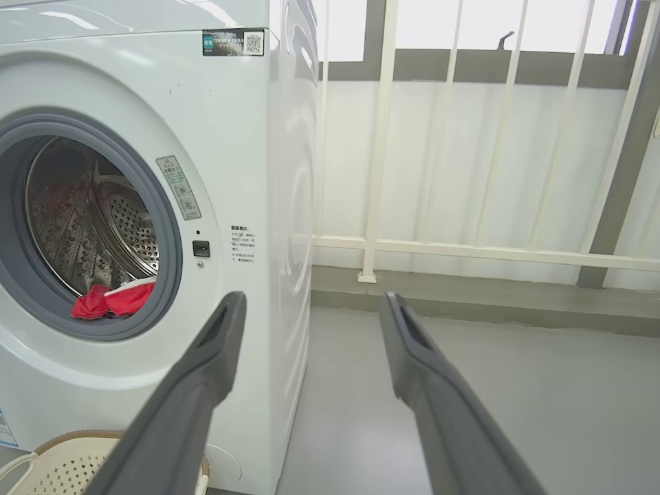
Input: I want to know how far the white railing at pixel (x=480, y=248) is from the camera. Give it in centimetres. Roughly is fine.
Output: roughly 127 centimetres
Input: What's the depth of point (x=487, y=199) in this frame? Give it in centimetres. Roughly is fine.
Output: roughly 123 centimetres
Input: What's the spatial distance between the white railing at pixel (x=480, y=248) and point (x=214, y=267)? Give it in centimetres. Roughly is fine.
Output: roughly 108 centimetres
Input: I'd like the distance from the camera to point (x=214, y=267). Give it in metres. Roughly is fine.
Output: roughly 0.44 metres
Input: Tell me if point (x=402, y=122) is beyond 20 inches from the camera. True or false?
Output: true
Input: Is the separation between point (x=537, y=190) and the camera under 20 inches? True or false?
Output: false
